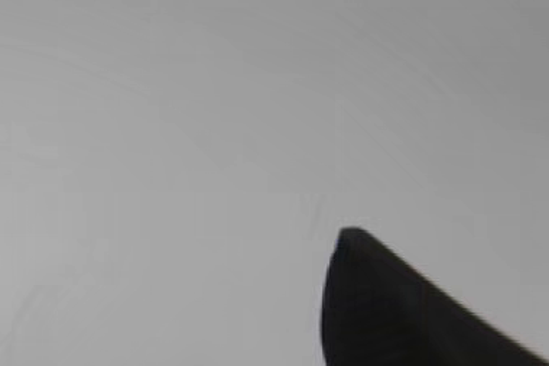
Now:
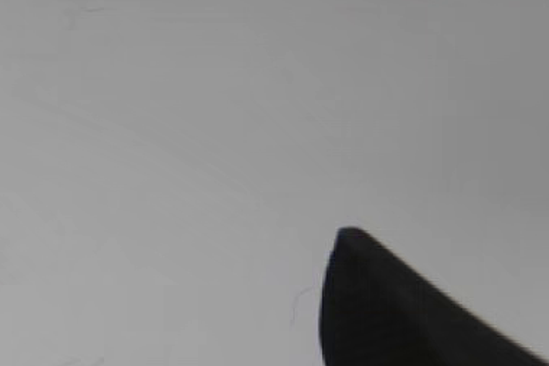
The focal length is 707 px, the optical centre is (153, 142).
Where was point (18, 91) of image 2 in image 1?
out of view
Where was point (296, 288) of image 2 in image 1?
[317, 184]
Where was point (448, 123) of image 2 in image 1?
out of view
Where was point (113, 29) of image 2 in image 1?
out of view
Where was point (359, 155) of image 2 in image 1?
[399, 22]
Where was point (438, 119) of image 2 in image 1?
out of view
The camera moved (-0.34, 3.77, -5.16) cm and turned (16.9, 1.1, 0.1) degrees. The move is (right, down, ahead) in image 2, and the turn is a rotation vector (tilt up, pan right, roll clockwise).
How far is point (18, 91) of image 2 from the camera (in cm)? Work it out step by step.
In image 1: out of view, so can't triangulate
Depth by eye ≈ 42.1 cm
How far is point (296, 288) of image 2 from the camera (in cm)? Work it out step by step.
In image 1: (317, 184)
Lens distortion: small
Without the rotation = (317, 184) rotated by (-16.9, -1.1, -0.1) degrees = (313, 403)
Shift in y = 403 − 288 = 115 px
Pixels from centre = 403 − 142 = 261 px
Depth = (focal length × move down − pixels from centre × move ahead) ÷ shift = (707 × 3.77 − 261 × (-5.16)) ÷ 115 = (2665.39 − (-1346.76)) ÷ 115 = 4012.15 ÷ 115 = 34.9 cm
